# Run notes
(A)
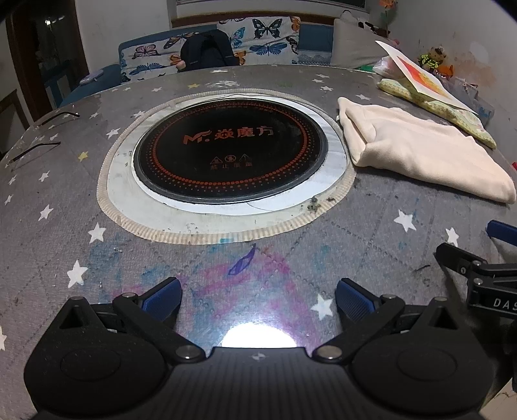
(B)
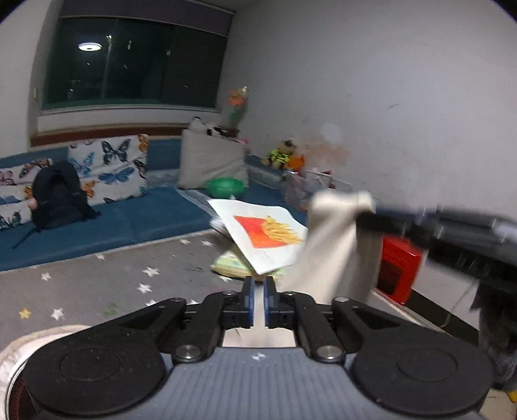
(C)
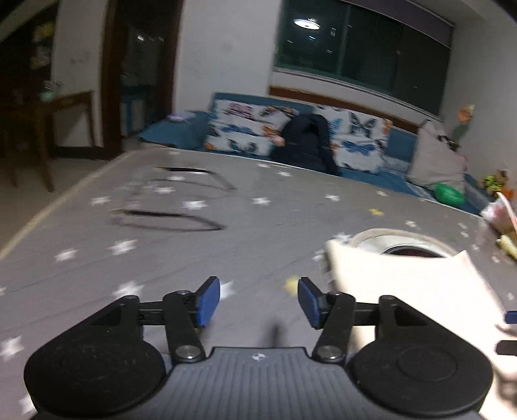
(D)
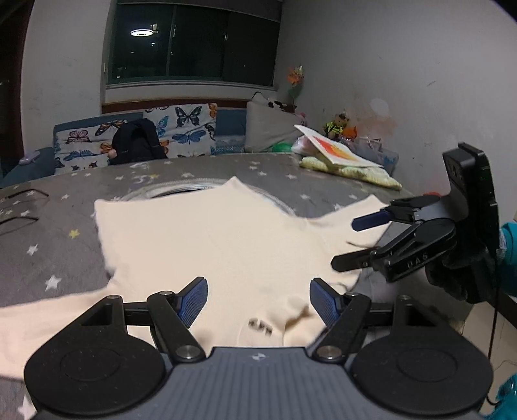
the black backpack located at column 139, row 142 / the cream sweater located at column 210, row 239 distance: 51 inches
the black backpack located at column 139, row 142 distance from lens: 50 inches
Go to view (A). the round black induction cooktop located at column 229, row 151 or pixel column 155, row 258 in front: pixel column 155, row 258
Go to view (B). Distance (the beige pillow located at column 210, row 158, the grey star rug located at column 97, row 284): 63 inches
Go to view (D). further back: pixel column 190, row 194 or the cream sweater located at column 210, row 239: pixel column 190, row 194
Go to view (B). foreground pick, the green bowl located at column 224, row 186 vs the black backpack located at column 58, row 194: the black backpack
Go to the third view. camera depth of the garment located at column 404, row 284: 9 inches
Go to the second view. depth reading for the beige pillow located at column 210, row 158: 71 inches
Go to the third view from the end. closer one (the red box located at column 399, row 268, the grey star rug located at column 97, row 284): the grey star rug
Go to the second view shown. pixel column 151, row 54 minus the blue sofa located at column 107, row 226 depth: 31 inches
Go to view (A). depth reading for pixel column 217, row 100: 13 inches
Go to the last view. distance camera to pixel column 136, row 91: 76 inches
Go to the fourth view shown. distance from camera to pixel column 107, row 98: 70 inches
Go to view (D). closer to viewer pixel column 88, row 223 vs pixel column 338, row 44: pixel column 88, row 223
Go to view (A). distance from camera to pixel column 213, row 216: 7 inches
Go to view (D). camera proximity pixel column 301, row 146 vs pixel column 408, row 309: pixel column 408, row 309
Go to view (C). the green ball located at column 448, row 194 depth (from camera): 51 inches
